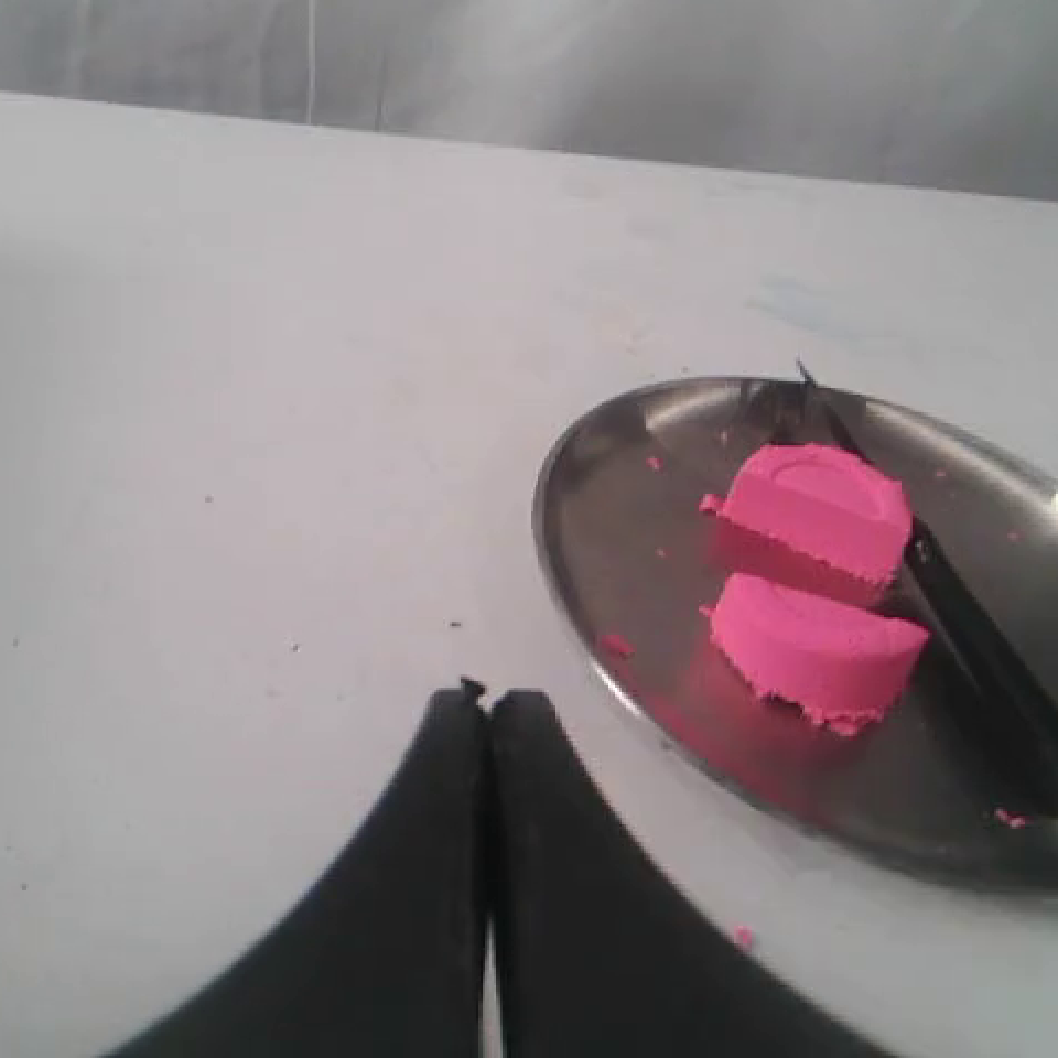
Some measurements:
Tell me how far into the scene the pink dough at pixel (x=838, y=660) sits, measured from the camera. approx. 13.5 inches
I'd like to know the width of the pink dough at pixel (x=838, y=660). approx. 1.4 inches
